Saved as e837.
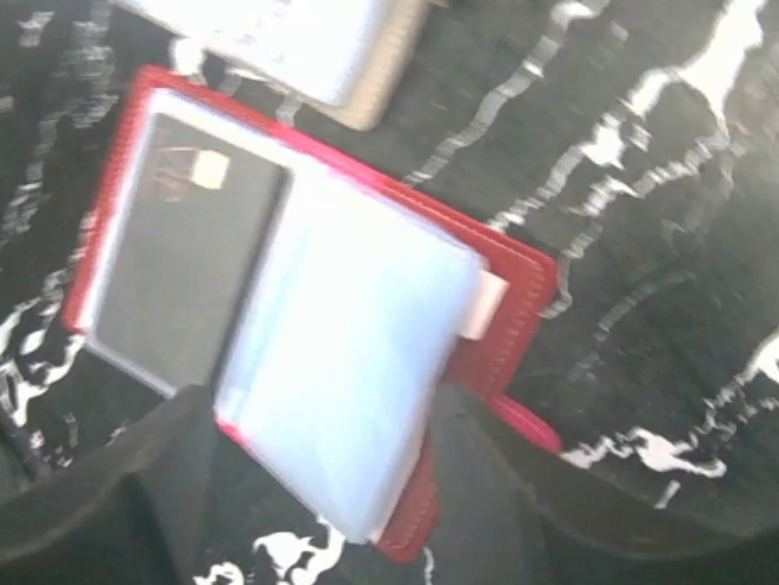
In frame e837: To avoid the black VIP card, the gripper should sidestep right.
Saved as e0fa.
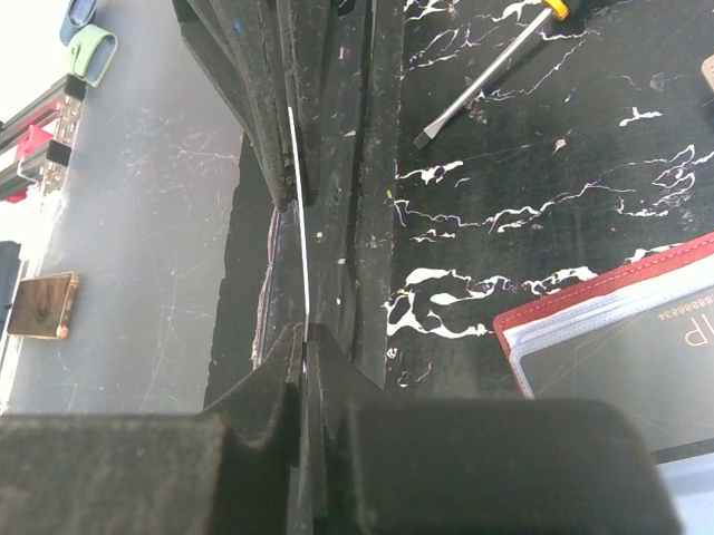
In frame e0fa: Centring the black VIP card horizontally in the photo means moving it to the left.
